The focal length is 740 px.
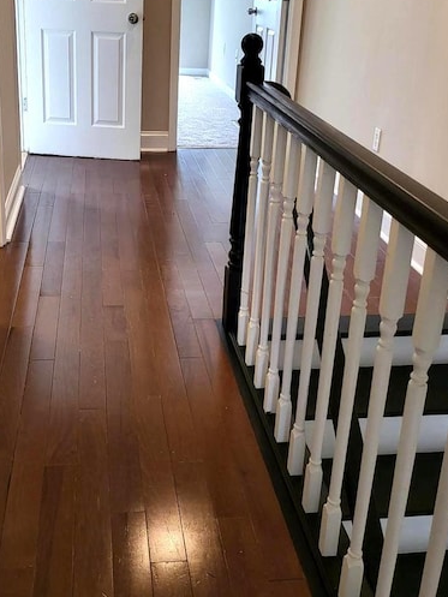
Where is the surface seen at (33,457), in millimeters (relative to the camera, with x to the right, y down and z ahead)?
(-521, 429, 2030)

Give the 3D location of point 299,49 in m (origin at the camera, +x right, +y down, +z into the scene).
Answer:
(0.51, -1.67, 4.87)

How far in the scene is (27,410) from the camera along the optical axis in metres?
2.22

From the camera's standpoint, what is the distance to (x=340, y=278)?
1522mm

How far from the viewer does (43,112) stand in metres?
4.74

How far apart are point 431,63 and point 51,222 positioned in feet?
6.41

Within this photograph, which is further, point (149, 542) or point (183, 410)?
point (183, 410)

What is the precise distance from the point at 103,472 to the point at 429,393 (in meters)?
1.03

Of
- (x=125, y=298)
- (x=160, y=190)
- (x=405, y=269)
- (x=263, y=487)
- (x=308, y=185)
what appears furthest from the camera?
(x=160, y=190)

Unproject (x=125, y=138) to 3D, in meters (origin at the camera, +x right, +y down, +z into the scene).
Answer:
(-0.66, -1.07, 4.82)

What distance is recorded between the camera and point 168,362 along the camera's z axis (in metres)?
2.53

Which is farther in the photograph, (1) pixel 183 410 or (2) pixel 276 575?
(1) pixel 183 410

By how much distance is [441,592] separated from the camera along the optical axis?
199 centimetres

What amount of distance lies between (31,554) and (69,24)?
144 inches

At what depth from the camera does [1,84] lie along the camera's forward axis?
338cm

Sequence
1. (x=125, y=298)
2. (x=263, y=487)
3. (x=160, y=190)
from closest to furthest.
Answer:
(x=263, y=487) → (x=125, y=298) → (x=160, y=190)

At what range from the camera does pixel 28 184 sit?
4.26m

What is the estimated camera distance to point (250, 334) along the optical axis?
2.41 meters

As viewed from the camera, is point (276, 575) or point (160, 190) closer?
point (276, 575)

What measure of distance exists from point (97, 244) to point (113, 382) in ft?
4.00

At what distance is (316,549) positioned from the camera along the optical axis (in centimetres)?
176

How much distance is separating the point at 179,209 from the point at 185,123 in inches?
90.1

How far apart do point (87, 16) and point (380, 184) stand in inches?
149
